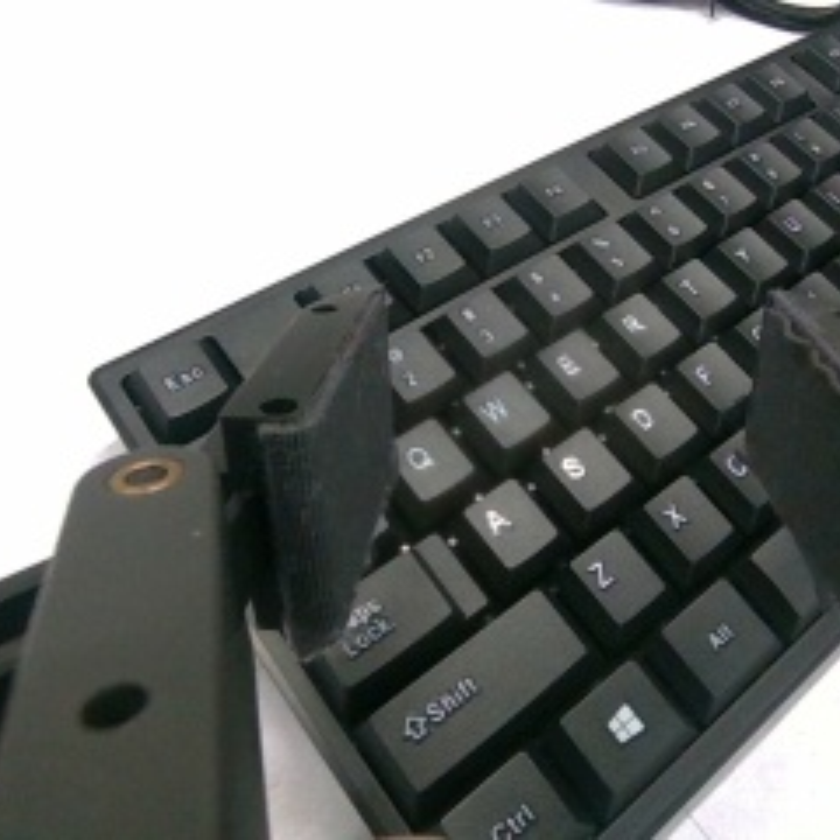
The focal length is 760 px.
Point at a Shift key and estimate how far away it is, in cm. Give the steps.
Pixel: (435, 740)
Edges: (383, 779), (573, 631)
Size in pixels = √((573 − 383)² + (779 − 631)²) = 241 px
Physical size ≈ 3.8 cm
Distance from the camera = focal length × physical size / size in pixels = 760 × 3.8 / 241 = 12.0 cm
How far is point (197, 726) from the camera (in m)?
0.051
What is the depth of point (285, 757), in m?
0.132
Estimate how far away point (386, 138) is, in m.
0.215
